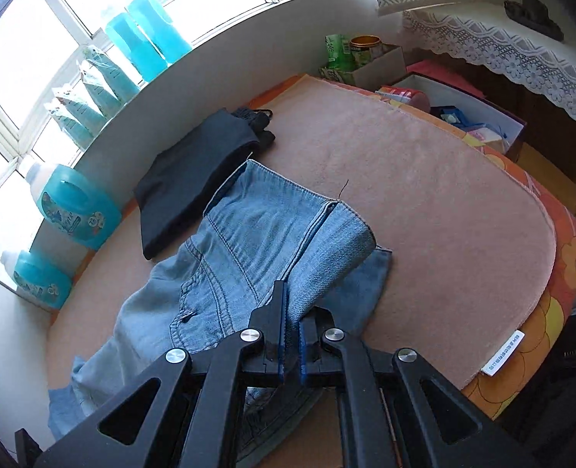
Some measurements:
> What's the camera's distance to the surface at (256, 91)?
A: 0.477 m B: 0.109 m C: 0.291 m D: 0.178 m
A
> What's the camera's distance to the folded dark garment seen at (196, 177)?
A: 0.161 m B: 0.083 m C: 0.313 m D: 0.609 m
C
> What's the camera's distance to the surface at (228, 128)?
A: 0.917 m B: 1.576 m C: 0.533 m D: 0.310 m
D
